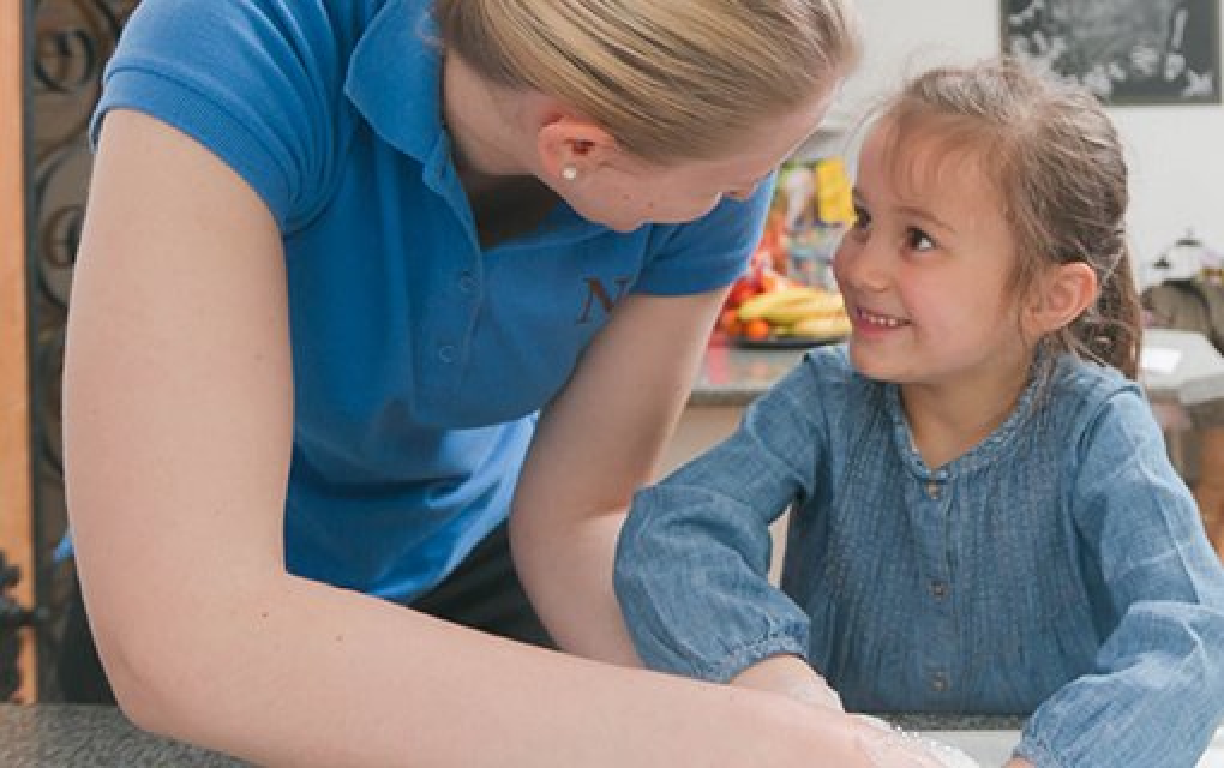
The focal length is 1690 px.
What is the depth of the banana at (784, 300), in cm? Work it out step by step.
Edge pixels: (740, 318), (819, 289)
Real span ≈ 15.4 cm
Apparent span = √((819 − 740)² + (318 − 289)²) = 84 px
Depth = focal length × real span ÷ apparent span = 1690 × 15.4 ÷ 84 = 309.8 cm
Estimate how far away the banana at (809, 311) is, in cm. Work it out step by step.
Edge pixels: (763, 316), (843, 304)
Real span ≈ 14.7 cm
Apparent span = √((843 − 763)² + (316 − 304)²) = 81 px
Depth = focal length × real span ÷ apparent span = 1690 × 14.7 ÷ 81 = 306.7 cm
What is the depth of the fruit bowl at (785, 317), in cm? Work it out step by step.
Edge pixels: (721, 321), (849, 321)
Real span ≈ 23.3 cm
Apparent span = 849 − 721 = 128 px
Depth = focal length × real span ÷ apparent span = 1690 × 23.3 ÷ 128 = 307.6 cm
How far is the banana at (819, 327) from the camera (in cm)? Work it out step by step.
Edge pixels: (789, 329), (849, 326)
Real span ≈ 10.8 cm
Apparent span = √((849 − 789)² + (329 − 326)²) = 60 px
Depth = focal length × real span ÷ apparent span = 1690 × 10.8 ÷ 60 = 304.2 cm
